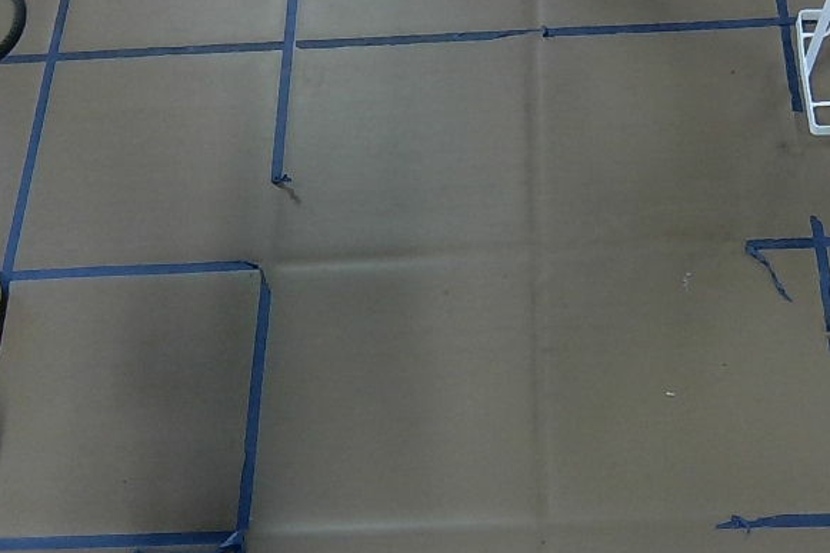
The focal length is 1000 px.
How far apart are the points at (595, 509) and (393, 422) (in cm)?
18.0
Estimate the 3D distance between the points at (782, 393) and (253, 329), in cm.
45.3
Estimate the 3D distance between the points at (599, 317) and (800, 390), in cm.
17.7
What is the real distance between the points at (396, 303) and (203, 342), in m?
0.171
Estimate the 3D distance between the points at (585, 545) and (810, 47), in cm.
49.7
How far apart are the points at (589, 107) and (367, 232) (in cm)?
24.0
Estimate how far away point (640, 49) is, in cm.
96.9
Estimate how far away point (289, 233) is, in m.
0.907
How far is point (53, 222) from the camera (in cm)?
92.5
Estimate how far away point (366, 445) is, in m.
0.825
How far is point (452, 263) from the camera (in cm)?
88.9
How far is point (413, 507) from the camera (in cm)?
79.7
